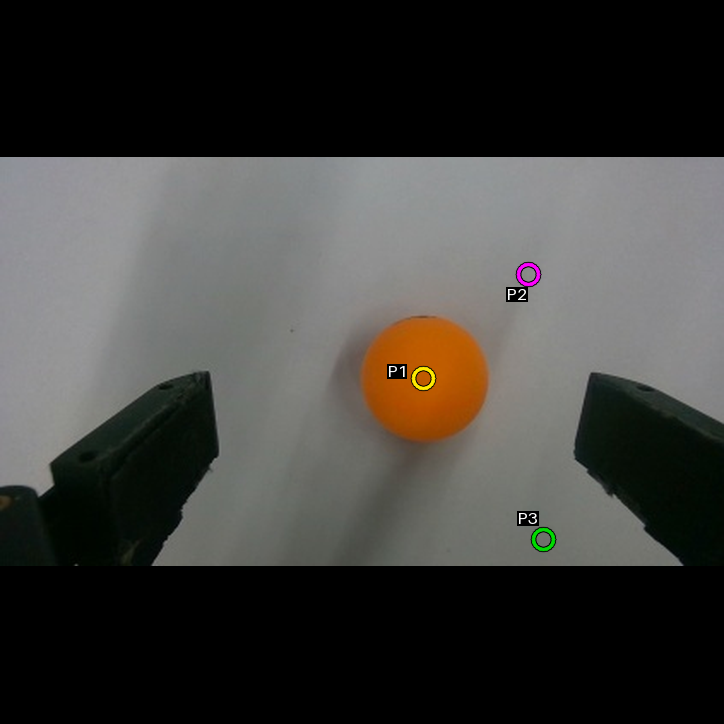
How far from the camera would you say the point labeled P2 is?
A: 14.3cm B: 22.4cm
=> A
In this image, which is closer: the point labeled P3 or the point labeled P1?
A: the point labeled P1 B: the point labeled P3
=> A
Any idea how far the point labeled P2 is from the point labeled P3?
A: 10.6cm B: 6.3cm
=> A
